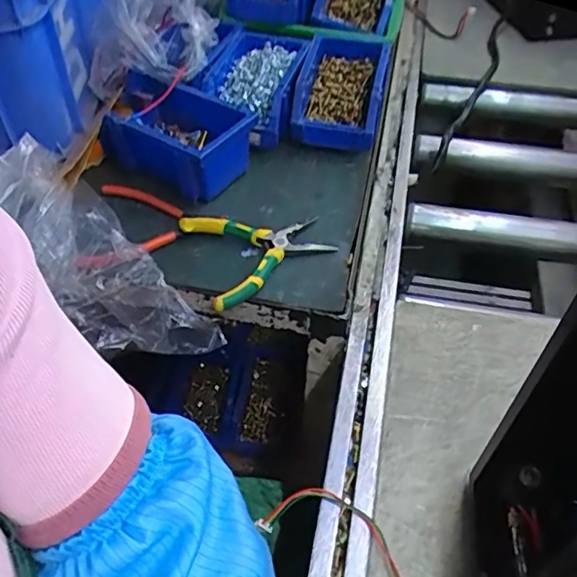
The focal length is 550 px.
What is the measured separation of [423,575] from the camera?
15.39 inches

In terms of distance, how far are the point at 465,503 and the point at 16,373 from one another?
1.133ft

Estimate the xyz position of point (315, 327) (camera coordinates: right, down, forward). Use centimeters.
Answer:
(2.5, 3.7, 52.7)

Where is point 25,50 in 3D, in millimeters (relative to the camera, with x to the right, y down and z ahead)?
(-281, -254, 591)

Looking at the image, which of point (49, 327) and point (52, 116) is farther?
point (52, 116)

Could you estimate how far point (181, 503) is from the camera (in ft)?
0.802

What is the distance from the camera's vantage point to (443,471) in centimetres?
44.4

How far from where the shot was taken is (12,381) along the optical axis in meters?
0.214

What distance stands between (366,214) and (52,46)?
388 millimetres

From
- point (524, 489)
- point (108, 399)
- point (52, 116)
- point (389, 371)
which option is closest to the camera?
point (108, 399)

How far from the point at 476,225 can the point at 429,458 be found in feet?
1.103

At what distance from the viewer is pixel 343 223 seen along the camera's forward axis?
1.954 ft

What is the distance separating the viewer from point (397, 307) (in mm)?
551

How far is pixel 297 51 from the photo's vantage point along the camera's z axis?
0.706 meters

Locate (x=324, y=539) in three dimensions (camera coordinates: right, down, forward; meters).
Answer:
(0.026, 0.181, 0.400)

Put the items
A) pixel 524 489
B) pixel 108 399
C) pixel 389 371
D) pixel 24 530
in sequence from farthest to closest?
pixel 389 371, pixel 524 489, pixel 108 399, pixel 24 530

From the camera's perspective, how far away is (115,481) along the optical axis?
0.796 ft

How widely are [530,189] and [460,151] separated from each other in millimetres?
119

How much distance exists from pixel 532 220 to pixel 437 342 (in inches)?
10.04

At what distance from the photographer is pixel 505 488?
39.4cm

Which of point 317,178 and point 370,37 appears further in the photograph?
point 370,37

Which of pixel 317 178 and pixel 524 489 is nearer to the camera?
pixel 524 489

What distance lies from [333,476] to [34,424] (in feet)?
0.878
